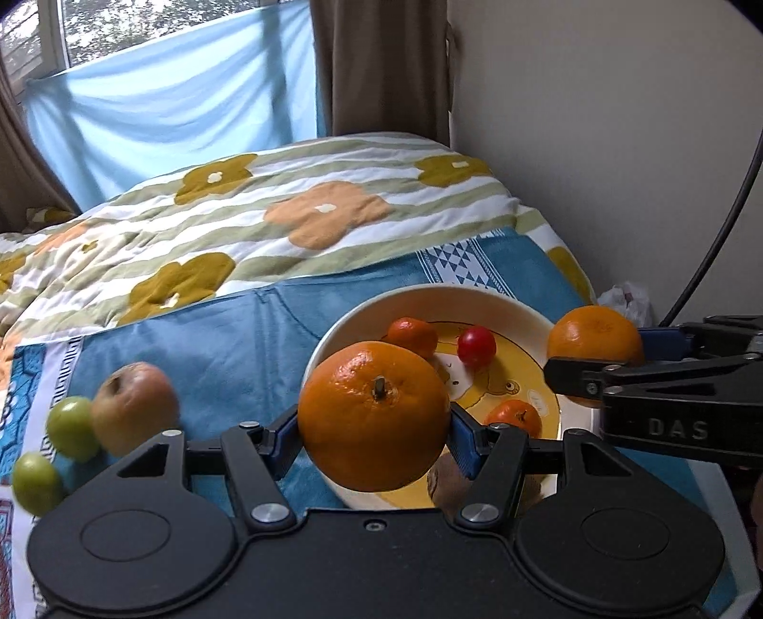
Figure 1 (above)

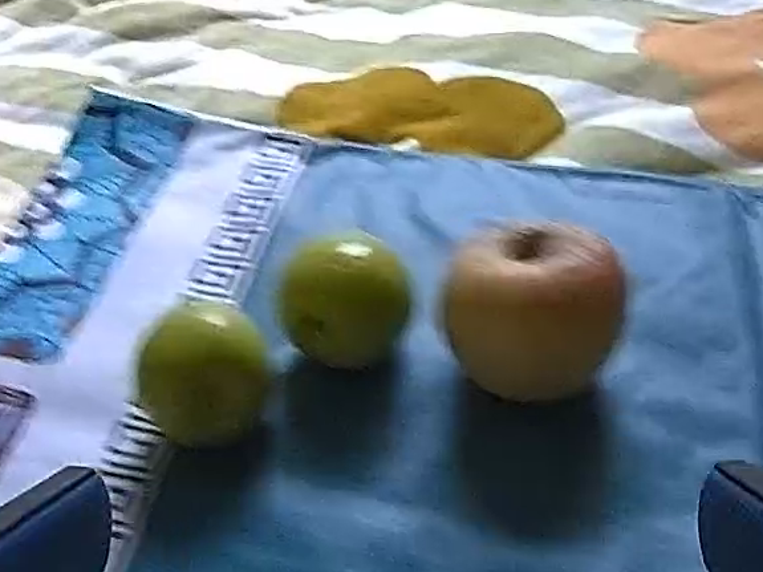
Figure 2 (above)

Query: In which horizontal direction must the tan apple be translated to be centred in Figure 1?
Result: Right.
